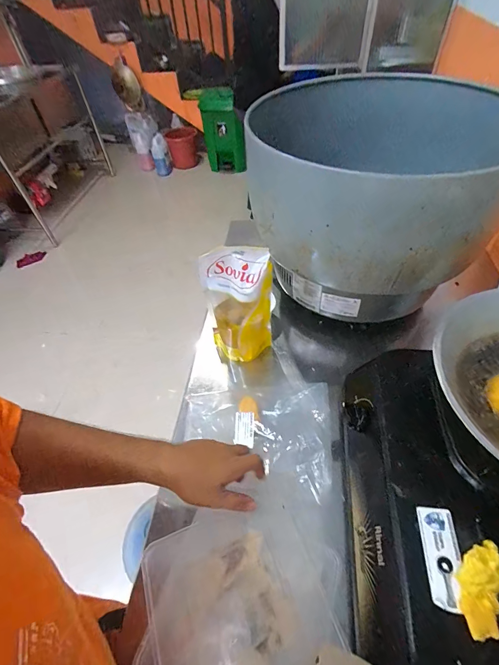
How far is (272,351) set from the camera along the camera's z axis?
716 millimetres

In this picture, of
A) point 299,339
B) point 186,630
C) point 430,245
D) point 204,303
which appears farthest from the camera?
point 299,339

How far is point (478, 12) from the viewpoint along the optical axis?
1356 millimetres

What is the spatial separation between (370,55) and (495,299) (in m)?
1.594

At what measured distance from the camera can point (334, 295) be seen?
0.647 meters

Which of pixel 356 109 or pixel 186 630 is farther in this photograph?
pixel 356 109

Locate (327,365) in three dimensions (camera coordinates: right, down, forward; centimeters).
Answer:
(19.0, 7.9, 80.8)

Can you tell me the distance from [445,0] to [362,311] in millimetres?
1648

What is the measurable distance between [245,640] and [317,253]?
526 mm

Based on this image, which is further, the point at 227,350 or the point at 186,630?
the point at 227,350

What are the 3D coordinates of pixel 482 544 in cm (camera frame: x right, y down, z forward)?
(26.1, 23.7, 37.2)

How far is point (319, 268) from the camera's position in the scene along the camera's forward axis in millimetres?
587

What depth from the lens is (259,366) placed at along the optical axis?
726 mm

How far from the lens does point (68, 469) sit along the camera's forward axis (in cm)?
35.8

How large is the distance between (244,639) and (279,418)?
301mm

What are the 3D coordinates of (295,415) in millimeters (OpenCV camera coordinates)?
(81, 147, 592)

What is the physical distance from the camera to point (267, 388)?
2.041 ft

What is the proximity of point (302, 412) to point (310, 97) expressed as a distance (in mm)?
644

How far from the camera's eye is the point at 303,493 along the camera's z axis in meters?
0.503

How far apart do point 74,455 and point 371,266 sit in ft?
1.560

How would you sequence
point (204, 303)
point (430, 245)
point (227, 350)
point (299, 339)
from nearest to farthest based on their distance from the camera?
point (430, 245)
point (204, 303)
point (227, 350)
point (299, 339)

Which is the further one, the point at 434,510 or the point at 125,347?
the point at 125,347

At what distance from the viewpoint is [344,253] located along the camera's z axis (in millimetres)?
516
